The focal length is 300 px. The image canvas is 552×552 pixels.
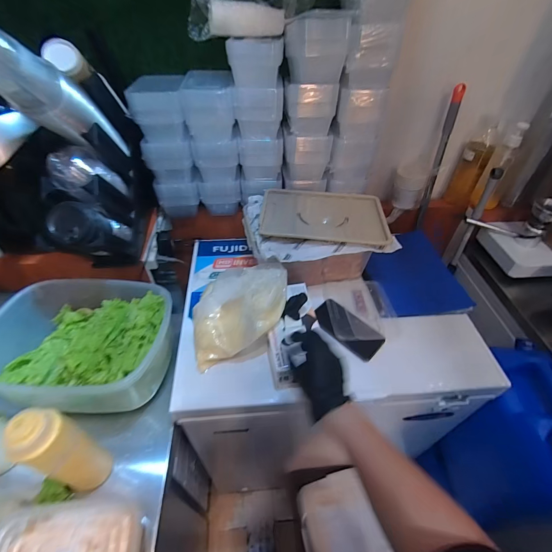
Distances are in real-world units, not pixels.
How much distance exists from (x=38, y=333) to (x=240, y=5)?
855 mm

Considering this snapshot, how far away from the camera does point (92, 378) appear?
0.55 metres

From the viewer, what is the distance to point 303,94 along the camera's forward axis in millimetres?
717

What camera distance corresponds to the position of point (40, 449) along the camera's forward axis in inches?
15.86

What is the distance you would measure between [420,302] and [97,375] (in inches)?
30.89

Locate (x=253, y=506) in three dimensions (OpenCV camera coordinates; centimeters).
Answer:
(-8.5, 85.8, 113.4)

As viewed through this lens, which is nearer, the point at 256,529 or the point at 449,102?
the point at 449,102

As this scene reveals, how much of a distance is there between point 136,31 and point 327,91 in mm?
494

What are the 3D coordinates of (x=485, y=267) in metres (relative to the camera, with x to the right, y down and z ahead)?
(0.664, -0.025, 0.968)

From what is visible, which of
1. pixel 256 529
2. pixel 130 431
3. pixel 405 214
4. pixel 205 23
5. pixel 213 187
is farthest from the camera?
pixel 256 529

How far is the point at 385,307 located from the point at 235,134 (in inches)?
22.74

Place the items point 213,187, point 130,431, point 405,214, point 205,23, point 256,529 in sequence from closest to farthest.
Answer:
1. point 130,431
2. point 205,23
3. point 213,187
4. point 405,214
5. point 256,529

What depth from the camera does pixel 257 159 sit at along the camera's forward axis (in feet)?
2.65

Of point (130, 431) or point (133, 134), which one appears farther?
point (133, 134)

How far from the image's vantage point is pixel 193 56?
2.572ft

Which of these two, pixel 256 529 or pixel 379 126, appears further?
pixel 256 529

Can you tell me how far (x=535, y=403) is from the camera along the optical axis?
68.0 centimetres

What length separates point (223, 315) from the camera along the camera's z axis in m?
0.66

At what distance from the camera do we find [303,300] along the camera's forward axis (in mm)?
649

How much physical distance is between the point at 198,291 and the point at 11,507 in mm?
502

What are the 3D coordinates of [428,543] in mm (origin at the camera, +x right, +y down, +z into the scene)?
(162, 284, 324)

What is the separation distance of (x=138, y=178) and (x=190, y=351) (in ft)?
1.64

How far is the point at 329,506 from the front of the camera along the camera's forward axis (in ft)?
2.98
